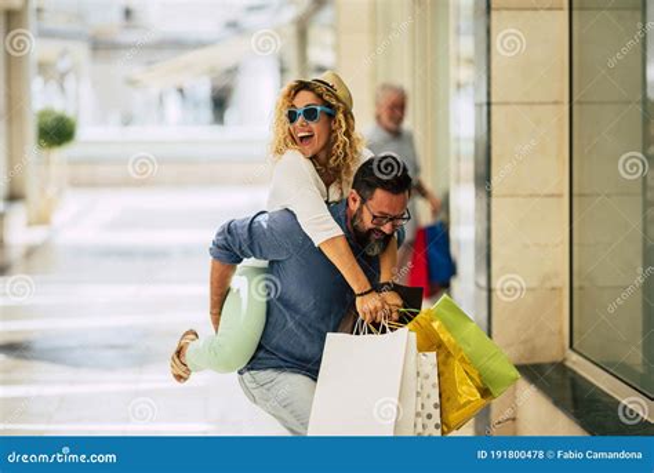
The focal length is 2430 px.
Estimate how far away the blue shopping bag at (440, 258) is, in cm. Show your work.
Edge pixels: (437, 221), (444, 288)
Physical size ≈ 40.0 cm
Size in pixels = √((444 - 437)² + (288 - 221)²) = 67 px
Depth = focal length · physical size / size in pixels = 2430 · 40.0 / 67 = 1450.7 cm
